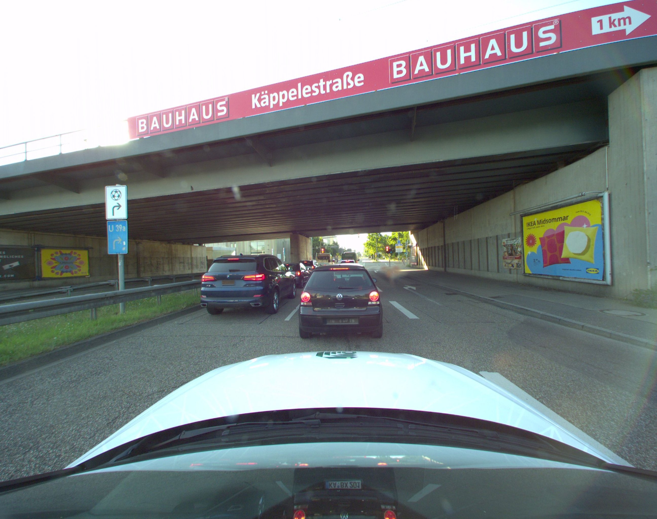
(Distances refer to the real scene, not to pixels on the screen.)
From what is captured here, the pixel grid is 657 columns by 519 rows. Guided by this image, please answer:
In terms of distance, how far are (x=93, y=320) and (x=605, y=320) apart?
11.3m

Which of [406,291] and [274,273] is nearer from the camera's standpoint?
[274,273]

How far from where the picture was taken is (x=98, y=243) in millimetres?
25678

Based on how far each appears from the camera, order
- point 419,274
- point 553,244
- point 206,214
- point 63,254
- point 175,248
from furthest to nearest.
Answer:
point 175,248
point 63,254
point 419,274
point 206,214
point 553,244

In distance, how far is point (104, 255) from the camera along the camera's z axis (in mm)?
26226

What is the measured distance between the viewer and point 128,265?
1142 inches

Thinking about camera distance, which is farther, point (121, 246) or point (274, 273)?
point (121, 246)

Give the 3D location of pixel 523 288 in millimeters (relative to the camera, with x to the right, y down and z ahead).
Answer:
(7707, 1221, 9982)

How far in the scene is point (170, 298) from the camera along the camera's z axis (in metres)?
8.78

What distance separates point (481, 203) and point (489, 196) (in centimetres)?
79

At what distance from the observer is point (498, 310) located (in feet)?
23.6

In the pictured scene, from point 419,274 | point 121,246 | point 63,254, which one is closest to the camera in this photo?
point 419,274

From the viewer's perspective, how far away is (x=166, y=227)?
73.9ft

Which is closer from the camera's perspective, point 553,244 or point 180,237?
point 553,244

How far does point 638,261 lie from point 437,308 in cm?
527

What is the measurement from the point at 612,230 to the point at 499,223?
19.8 ft

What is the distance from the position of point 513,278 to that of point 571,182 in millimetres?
5042

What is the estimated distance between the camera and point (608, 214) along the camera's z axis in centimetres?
732

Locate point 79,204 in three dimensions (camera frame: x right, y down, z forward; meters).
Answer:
(-14.44, -2.99, 14.02)

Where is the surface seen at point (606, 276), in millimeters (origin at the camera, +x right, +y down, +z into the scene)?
(8166, 533, 7331)

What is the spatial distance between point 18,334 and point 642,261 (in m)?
14.5

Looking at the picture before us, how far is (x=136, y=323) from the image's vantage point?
5651 mm

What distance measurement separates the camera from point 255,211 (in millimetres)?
17068
